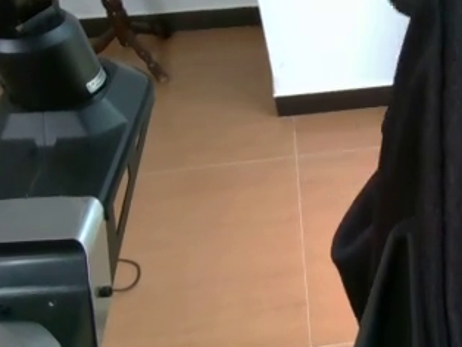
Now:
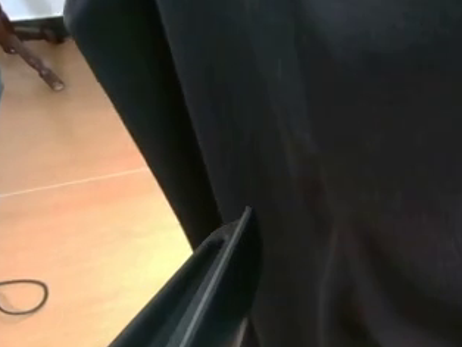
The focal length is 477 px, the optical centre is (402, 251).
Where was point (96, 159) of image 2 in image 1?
[191, 150]
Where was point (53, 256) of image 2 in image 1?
[148, 239]
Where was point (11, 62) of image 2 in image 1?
[125, 54]
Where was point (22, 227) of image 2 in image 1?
hidden
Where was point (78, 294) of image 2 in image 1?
[167, 278]
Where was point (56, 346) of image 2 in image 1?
[145, 324]
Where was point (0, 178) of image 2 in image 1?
hidden
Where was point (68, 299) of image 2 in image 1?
[158, 281]
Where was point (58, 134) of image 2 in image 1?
[159, 123]
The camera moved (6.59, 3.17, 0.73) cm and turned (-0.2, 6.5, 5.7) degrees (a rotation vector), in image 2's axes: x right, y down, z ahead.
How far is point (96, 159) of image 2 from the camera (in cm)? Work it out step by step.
Match in image 1: (191, 150)
Lens distortion: too large to triangulate
Depth ≈ 169.5 cm
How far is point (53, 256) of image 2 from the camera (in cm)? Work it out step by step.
Match in image 1: (148, 239)
Lens distortion: too large to triangulate
Depth ≈ 141.3 cm
